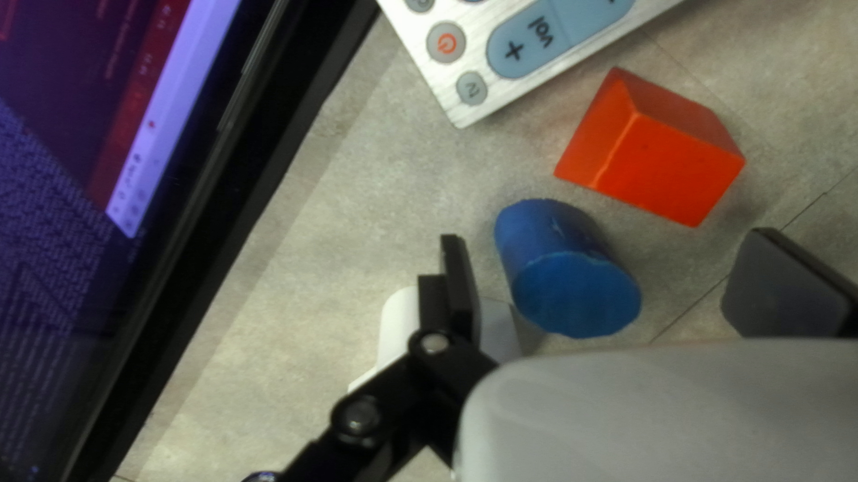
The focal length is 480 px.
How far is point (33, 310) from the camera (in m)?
0.19
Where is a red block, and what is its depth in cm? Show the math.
Position in the image: (657, 147)
Endpoints: (582, 119), (729, 186)
Apparent size = sqrt((729 - 582)^2 + (186 - 119)^2) = 162 px
Real size ≈ 4.8 cm
Depth = focal length * real size / apparent size = 480 * 4.8 / 162 = 14.2 cm
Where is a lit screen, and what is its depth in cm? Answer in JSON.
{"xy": [98, 135], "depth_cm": 15.5}
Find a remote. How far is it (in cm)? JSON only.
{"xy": [536, 45], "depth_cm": 13.0}
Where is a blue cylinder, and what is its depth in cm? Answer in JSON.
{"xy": [572, 285], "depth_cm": 14.9}
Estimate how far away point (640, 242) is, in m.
0.19
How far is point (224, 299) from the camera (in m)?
0.20
